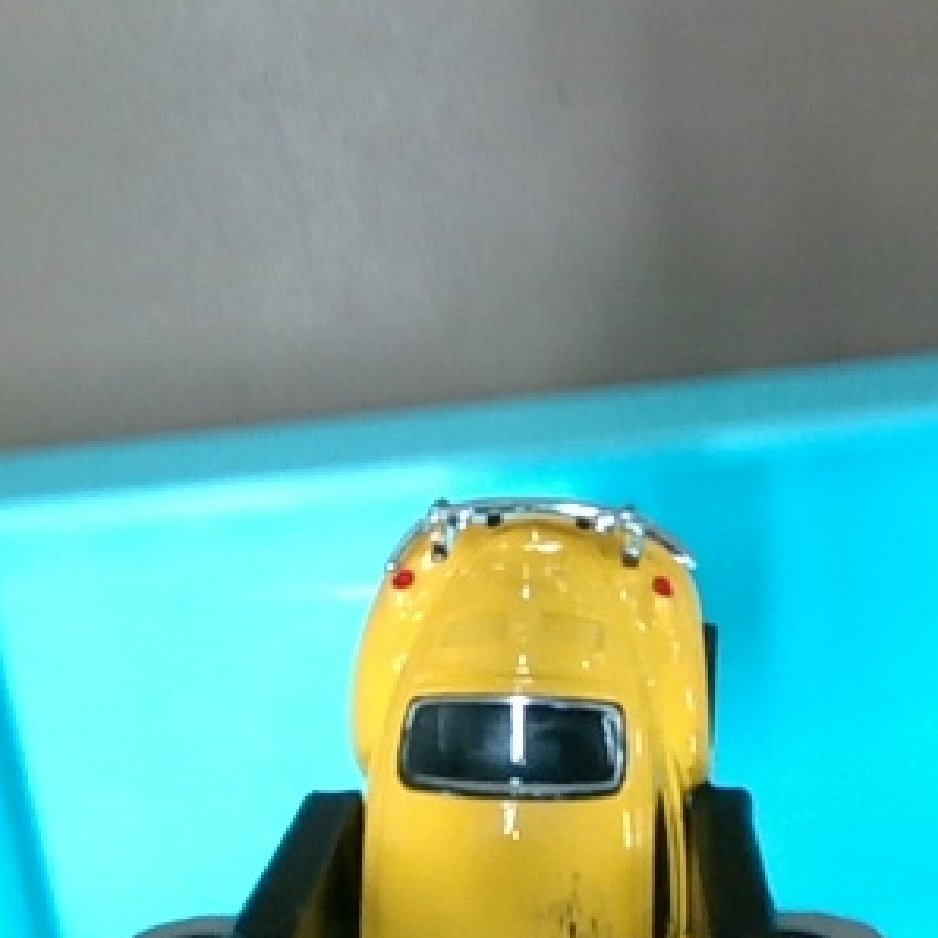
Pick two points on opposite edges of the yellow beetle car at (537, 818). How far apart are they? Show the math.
Actual size: about 3.7 cm
Endpoints: (366, 818), (684, 818)
Apparent size = 684 - 366 = 318 px
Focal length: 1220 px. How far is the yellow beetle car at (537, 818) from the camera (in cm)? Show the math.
Distance from the camera = focal length * actual size / apparent size = 1220 * 3.7 / 318 = 14.2 cm
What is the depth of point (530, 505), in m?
0.16
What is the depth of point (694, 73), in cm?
30.7
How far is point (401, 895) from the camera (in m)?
0.14
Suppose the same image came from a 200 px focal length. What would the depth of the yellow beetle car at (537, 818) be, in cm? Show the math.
Distance from the camera = focal length * actual size / apparent size = 200 * 3.7 / 318 = 2.3 cm
